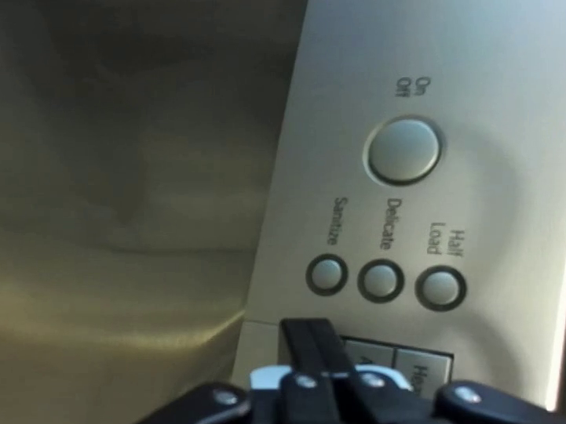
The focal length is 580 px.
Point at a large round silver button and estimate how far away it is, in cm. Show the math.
Pixel: (403, 150)
Endpoints: (367, 150), (440, 150)
Apparent size = 440 - 367 = 73 px
Physical size ≈ 2.1 cm
Distance = focal length × physical size / apparent size = 580 × 2.1 / 73 = 16.7 cm
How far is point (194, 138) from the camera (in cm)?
24.6
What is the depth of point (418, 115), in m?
0.179
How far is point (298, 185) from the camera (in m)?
0.193
